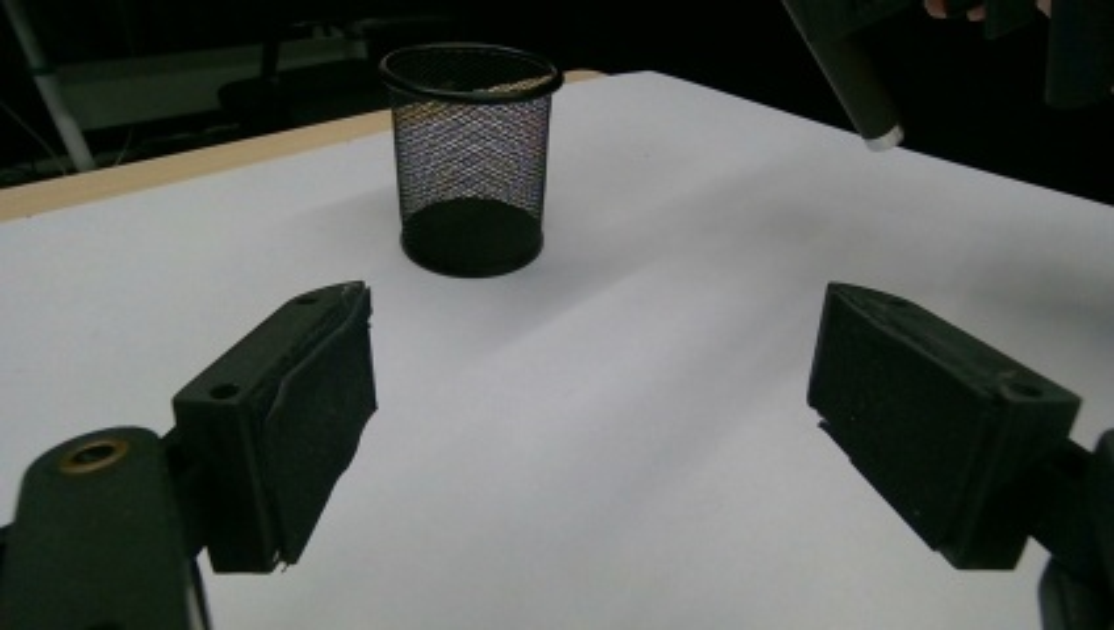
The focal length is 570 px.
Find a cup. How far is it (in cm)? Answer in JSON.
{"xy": [468, 158], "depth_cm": 26.9}
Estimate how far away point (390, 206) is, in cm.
36.7
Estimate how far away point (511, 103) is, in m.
0.255
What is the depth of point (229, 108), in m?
1.122
